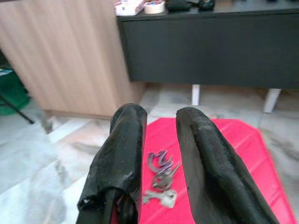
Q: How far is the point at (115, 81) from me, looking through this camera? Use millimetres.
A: 897 millimetres
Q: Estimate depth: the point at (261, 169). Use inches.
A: 13 inches
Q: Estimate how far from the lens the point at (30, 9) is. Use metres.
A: 0.76 metres
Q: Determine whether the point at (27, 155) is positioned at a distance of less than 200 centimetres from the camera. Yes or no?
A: yes
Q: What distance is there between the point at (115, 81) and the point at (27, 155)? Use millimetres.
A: 620 millimetres
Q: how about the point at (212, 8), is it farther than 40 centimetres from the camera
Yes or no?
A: yes
